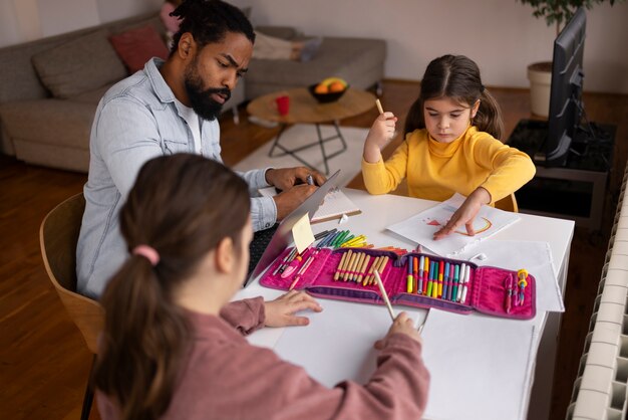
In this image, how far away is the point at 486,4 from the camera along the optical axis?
5.20 meters

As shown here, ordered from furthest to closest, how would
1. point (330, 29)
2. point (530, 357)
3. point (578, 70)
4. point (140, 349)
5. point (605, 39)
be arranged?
point (330, 29) > point (605, 39) > point (578, 70) > point (530, 357) > point (140, 349)

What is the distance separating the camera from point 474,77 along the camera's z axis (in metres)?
1.95

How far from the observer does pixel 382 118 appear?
185cm

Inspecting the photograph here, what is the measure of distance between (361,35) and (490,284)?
4687 mm

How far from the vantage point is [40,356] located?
2.42 meters

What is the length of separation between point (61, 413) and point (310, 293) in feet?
3.89

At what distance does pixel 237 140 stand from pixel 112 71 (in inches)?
37.6

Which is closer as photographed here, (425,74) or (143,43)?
(425,74)

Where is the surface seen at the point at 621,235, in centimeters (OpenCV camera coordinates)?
(86, 7, 184)

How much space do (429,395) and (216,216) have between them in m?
0.50

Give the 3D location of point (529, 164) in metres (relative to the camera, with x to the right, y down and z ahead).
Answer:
(0.60, -0.13, 1.83)

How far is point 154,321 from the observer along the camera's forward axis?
2.77 feet

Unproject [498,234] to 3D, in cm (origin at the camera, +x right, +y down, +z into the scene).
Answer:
(46, 6, 164)

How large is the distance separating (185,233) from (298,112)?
294 cm

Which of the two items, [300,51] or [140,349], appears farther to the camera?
[300,51]

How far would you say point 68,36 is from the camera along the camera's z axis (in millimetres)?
4477

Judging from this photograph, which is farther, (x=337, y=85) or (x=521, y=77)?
(x=521, y=77)

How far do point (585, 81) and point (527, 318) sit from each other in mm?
4417

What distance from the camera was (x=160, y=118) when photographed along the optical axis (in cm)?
172

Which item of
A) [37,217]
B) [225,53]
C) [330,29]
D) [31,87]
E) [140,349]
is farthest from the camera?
[330,29]

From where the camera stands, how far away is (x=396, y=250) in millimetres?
1583

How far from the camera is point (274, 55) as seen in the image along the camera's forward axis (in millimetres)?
5176
